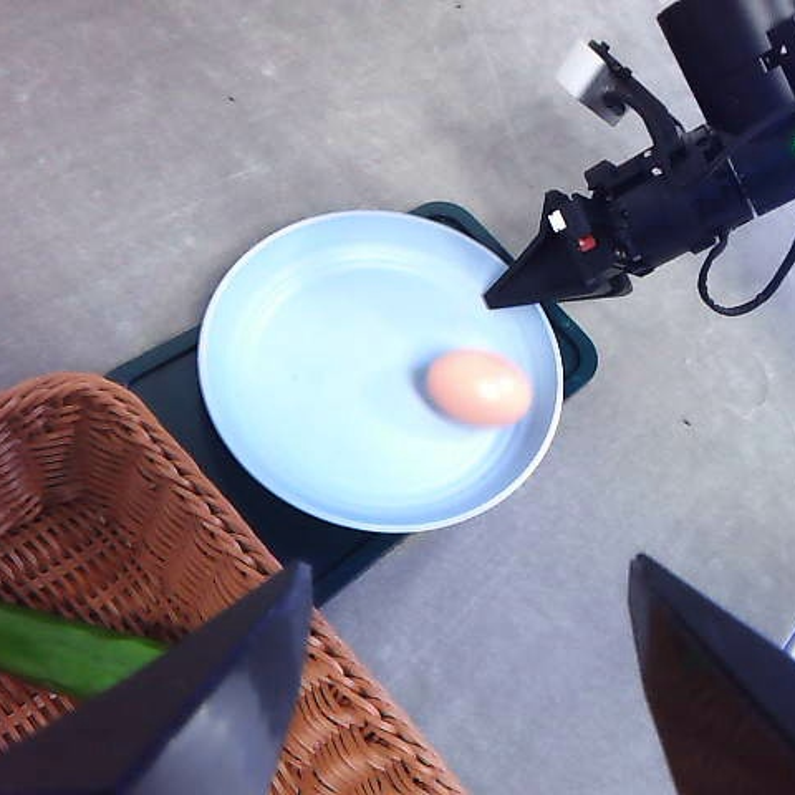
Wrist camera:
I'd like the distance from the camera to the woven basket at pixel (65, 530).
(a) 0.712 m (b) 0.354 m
(b) 0.354 m

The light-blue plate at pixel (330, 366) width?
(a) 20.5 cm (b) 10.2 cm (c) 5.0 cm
(a) 20.5 cm

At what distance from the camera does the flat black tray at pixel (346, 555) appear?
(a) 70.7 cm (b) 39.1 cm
(b) 39.1 cm

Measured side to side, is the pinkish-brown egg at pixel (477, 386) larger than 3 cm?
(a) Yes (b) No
(a) Yes

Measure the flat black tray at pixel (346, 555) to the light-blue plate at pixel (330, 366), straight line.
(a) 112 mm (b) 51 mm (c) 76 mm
(a) 112 mm

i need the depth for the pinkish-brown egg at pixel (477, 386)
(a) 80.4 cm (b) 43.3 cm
(b) 43.3 cm

